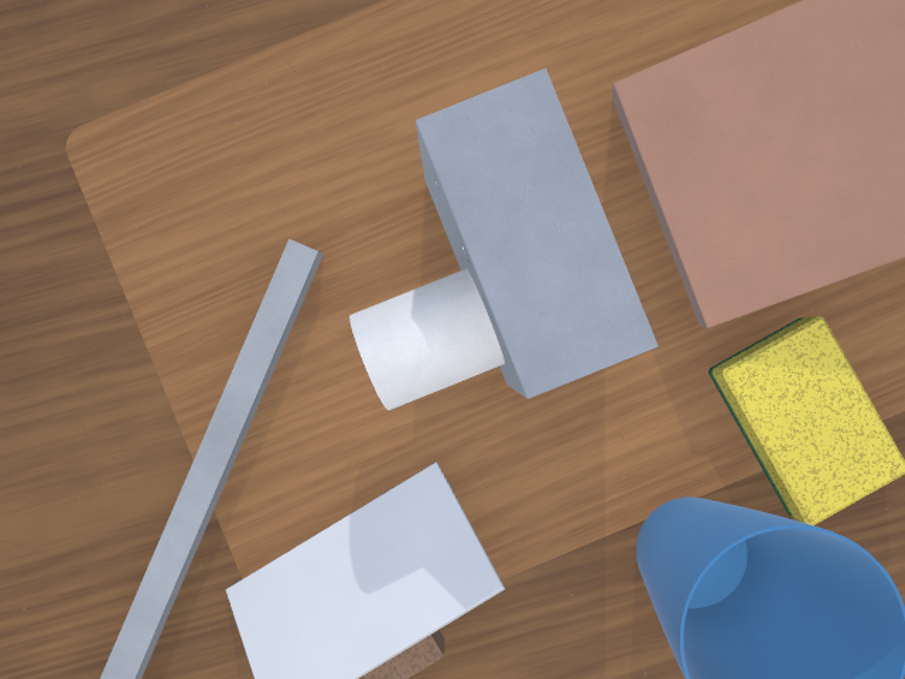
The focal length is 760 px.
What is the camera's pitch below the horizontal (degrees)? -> ~89°
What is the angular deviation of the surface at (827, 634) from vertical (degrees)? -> ~6°
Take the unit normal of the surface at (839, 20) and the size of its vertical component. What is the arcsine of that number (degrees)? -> ~78°
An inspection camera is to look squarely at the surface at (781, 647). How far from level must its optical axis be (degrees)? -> ~7°
